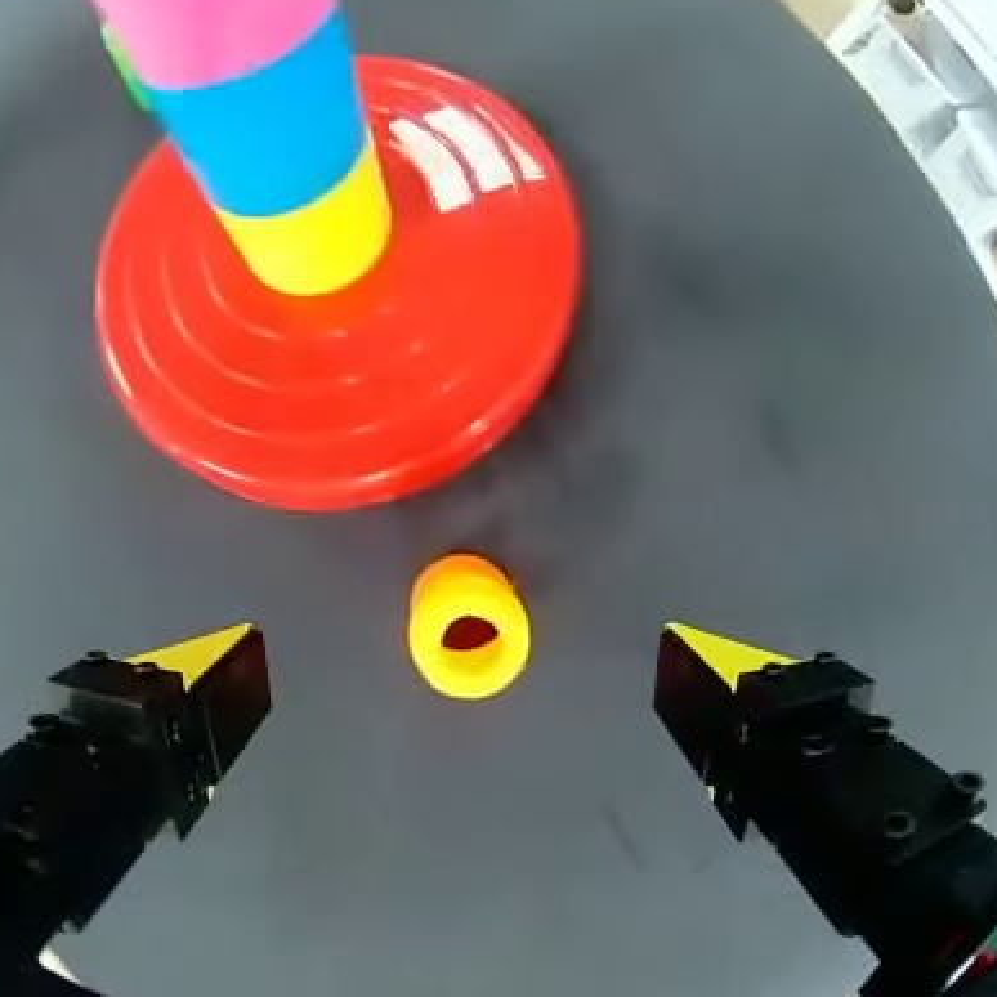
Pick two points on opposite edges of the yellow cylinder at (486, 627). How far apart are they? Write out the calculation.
Physical span ≈ 2.7 cm
Endpoints: (410, 627), (529, 627)
Apparent span = 529 - 410 = 119 px
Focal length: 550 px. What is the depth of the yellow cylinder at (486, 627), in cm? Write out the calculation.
Distance = focal length × physical span / apparent span = 550 × 2.7 / 119 = 12.5 cm
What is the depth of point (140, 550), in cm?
16.2
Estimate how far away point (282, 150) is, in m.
0.09
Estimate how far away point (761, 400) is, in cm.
18.3
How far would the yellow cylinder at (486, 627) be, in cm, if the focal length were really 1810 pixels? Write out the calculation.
Distance = focal length × physical span / apparent span = 1810 × 2.7 / 119 = 41.1 cm
